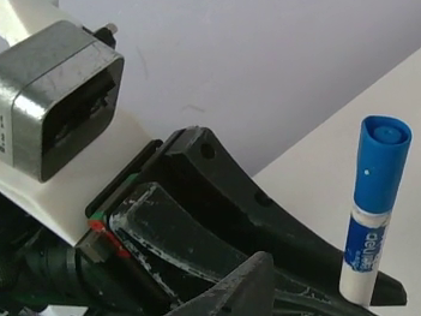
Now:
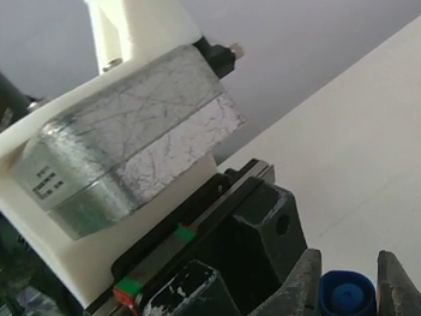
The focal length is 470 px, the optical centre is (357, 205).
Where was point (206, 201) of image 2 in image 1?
moved
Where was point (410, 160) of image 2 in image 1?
hidden
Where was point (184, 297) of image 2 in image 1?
moved
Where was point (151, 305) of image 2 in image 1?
moved
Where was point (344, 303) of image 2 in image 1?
moved
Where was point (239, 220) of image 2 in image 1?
moved
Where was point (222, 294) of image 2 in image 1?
moved
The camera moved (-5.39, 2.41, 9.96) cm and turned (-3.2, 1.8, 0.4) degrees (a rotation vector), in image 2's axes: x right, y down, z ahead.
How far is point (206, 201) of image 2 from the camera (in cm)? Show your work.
In image 1: it moved, so can't triangulate
Estimated depth: about 15.7 cm
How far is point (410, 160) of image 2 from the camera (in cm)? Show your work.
In image 1: hidden, so can't triangulate
Estimated depth: about 46.8 cm
